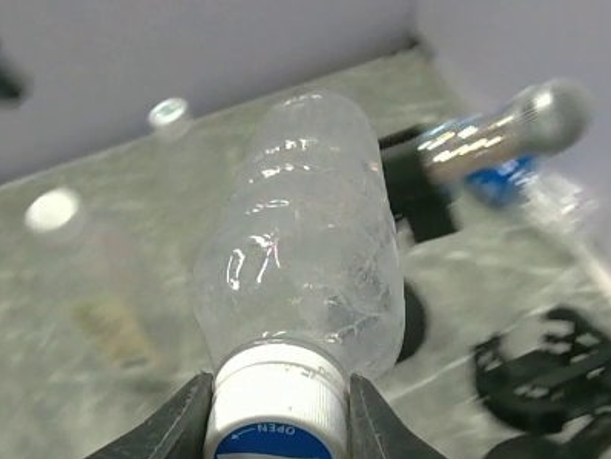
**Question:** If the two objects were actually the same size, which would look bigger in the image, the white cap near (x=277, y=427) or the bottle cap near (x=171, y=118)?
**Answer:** the white cap

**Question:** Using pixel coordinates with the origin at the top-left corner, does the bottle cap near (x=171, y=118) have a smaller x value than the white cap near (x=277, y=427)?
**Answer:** yes

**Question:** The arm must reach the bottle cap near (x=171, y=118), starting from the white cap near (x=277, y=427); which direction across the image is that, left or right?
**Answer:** left

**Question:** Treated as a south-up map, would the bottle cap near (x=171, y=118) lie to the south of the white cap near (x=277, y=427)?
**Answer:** yes

